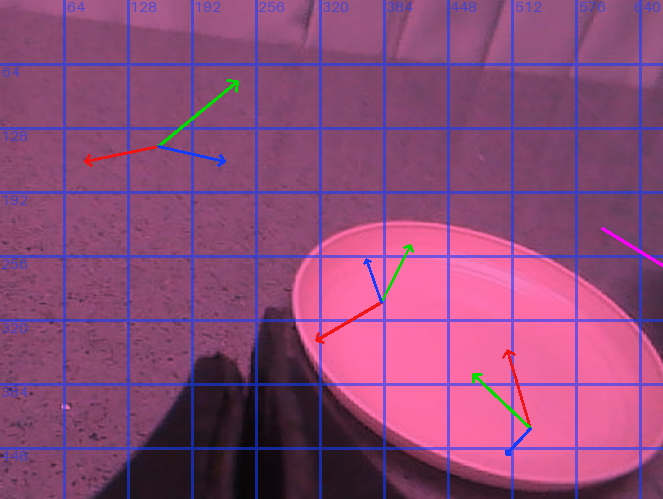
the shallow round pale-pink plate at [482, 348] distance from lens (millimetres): 466
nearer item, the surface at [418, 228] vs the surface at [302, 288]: surface at [302, 288]
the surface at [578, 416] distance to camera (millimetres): 433
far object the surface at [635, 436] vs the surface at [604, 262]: surface at [604, 262]
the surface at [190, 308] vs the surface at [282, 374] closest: surface at [282, 374]
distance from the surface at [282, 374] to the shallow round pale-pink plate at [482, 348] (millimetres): 370
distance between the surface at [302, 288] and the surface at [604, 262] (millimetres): 245
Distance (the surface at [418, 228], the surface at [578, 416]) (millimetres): 147
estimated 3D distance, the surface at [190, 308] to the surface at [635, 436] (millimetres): 232
